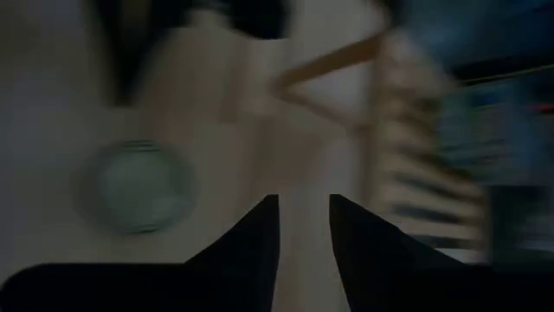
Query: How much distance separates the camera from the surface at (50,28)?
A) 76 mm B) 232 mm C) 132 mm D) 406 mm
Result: B)
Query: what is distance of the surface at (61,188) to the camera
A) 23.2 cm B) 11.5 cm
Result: A)
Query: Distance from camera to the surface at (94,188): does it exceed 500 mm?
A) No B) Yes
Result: A)
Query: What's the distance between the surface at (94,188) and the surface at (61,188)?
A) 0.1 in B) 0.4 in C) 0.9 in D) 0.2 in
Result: C)
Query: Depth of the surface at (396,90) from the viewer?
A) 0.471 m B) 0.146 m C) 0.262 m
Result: C)
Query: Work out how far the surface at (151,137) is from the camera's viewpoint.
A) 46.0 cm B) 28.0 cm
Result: B)
